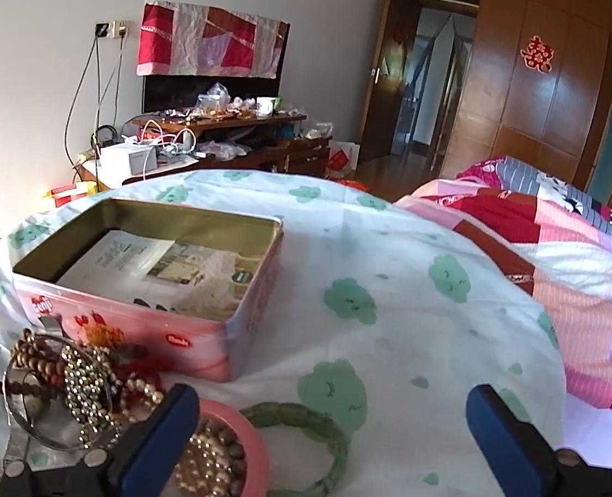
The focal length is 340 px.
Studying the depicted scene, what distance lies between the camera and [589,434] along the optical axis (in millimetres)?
307

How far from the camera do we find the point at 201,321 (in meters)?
0.169

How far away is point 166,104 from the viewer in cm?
138.5

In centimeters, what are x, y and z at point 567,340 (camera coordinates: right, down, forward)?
(38.7, 12.3, 36.8)

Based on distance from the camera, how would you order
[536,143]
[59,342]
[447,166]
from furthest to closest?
[447,166]
[536,143]
[59,342]

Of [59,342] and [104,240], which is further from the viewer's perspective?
[104,240]

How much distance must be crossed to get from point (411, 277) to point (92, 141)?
1.522 meters

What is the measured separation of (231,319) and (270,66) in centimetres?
194.3

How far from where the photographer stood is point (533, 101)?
7.010 ft

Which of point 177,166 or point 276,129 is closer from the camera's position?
point 177,166

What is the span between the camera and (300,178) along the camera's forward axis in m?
0.529

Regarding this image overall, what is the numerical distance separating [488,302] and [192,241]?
0.979 feet

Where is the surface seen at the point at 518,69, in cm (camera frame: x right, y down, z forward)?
(173.7, -160.8, 212.0)

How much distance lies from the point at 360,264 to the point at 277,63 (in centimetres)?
186.3

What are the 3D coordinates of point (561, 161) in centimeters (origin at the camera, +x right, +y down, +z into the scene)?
(213.3, -83.5, 215.9)

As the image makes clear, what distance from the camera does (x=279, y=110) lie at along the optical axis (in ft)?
5.822

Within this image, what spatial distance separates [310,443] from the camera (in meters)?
0.156

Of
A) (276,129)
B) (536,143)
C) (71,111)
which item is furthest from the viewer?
(536,143)

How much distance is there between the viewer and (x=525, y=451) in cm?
5.7

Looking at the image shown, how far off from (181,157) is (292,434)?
50.56 inches

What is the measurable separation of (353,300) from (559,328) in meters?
0.353

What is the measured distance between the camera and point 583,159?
197.8cm
